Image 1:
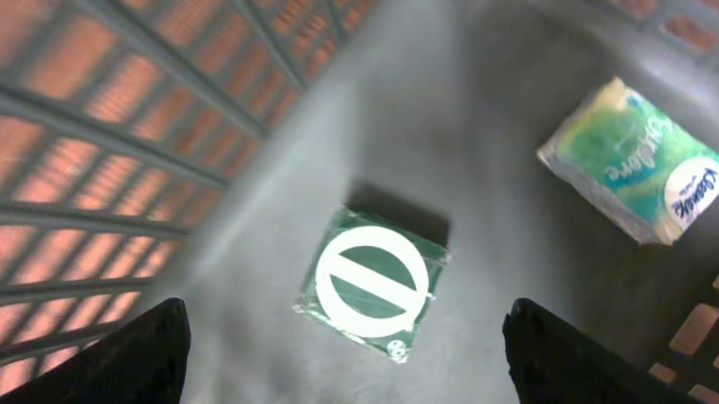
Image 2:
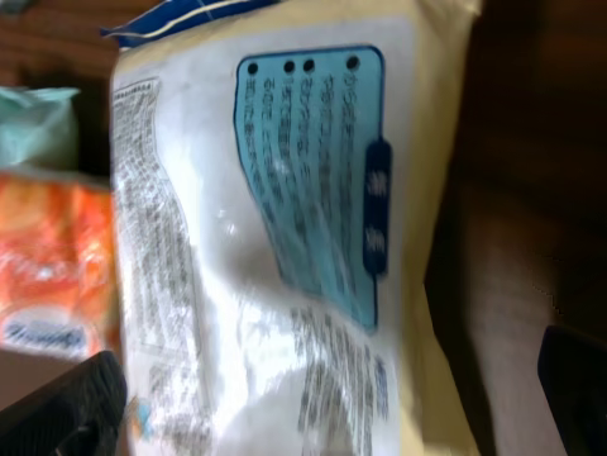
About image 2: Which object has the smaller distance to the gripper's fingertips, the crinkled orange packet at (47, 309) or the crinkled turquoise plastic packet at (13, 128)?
the crinkled orange packet
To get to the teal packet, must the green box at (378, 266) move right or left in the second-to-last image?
right
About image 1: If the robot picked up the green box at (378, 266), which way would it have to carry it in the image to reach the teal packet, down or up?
up
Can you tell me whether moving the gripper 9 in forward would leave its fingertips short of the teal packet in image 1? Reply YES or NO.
NO
